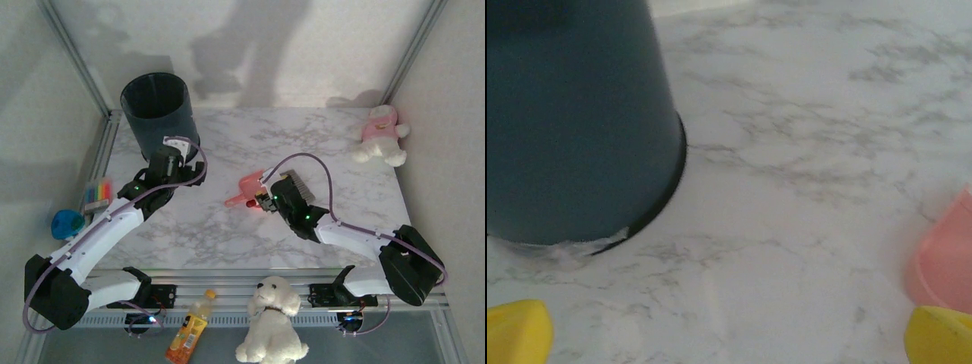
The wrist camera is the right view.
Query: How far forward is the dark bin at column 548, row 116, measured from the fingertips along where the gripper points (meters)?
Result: The axial distance from the jaws to the dark bin at column 548, row 116 is 0.113 m.
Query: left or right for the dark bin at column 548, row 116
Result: In this image, the dark bin at column 548, row 116 sits on the gripper's left.
